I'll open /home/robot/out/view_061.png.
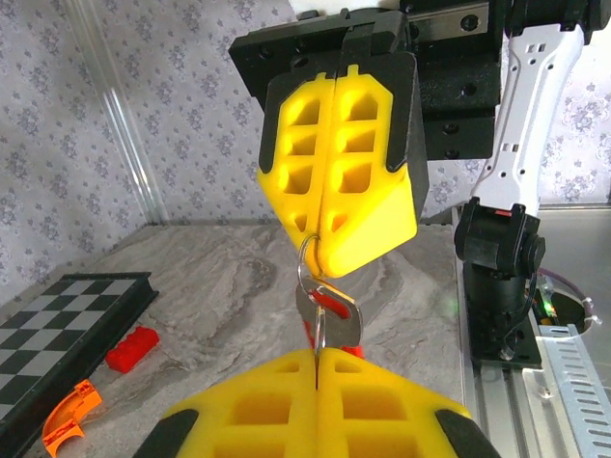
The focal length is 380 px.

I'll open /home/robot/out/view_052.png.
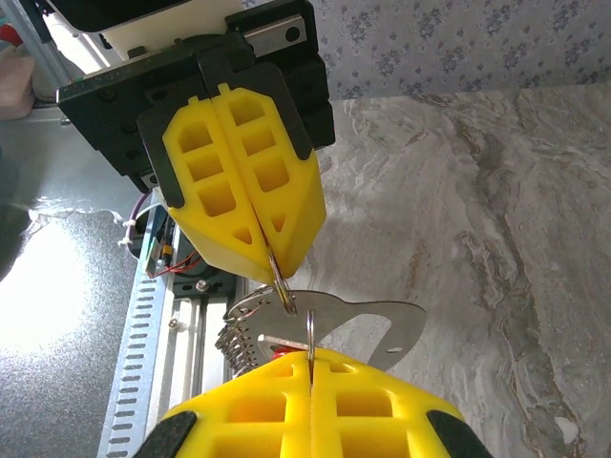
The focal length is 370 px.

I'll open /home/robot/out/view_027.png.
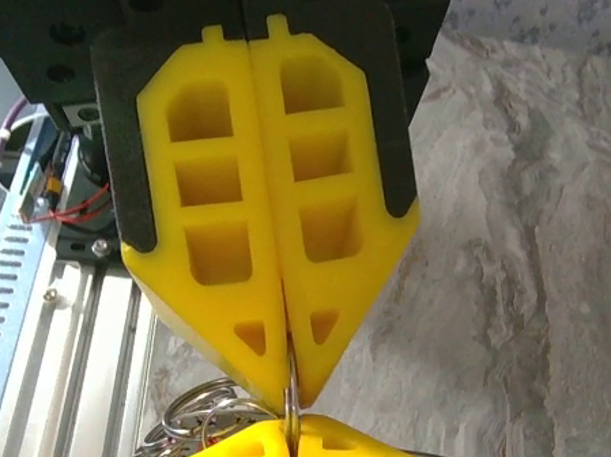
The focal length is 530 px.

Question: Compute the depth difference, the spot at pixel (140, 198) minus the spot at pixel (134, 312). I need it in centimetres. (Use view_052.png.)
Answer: The spot at pixel (140, 198) sits 8.1 cm further back.

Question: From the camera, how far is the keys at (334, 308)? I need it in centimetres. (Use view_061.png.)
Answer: Looks like 12.0 cm.

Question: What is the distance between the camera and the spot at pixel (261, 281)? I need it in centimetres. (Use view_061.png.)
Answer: Maybe 63.0 cm.

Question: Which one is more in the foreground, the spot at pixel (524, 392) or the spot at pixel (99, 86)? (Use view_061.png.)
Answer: I'd say the spot at pixel (524, 392).

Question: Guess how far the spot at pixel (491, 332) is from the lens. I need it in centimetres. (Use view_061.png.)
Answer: Roughly 43.5 cm.

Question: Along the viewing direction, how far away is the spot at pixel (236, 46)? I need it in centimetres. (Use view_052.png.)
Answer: Estimated at 13.3 cm.

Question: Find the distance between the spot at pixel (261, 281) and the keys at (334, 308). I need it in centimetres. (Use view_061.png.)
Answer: approx 52.0 cm

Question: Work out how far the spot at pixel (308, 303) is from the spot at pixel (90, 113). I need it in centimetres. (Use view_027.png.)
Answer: I get 8.3 cm.

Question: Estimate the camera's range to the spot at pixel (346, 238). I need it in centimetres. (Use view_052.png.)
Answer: I'd say 46.5 cm.

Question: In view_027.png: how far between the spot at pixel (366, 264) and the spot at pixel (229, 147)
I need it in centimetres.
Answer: Somewhere around 3.0 cm.

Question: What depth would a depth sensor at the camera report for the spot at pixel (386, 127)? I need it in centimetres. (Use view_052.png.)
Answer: It's 59.5 cm away.

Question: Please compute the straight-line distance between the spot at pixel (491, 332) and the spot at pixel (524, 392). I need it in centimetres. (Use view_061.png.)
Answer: That's roughly 7.6 cm.

